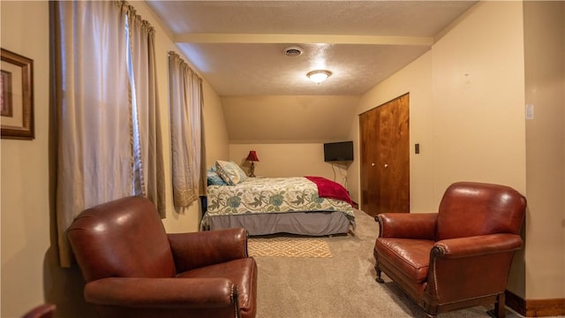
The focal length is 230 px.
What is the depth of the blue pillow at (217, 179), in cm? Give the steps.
Edges: (207, 184), (227, 184)
True span ≈ 28.7 cm
Span in pixels = 227 − 207 = 20 px
Distance from the camera = focal length × true span ÷ span in pixels = 230 × 28.7 ÷ 20 = 330.1 cm
